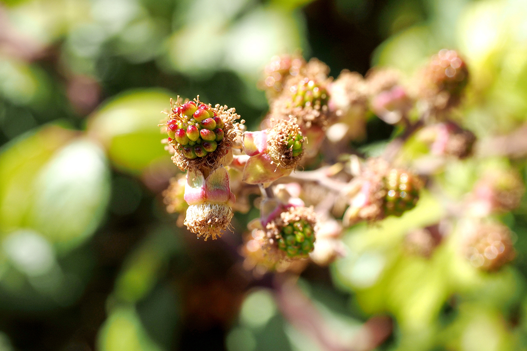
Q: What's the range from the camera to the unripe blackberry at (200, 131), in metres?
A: I'd say 0.087 m.
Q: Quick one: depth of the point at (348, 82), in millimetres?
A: Looks like 123 mm.
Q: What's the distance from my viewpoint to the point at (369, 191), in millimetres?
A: That's 112 mm.
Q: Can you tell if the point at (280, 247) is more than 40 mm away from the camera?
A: yes
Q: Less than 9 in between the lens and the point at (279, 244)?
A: yes
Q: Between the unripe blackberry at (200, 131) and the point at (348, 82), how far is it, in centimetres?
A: That's roughly 5.1 cm.
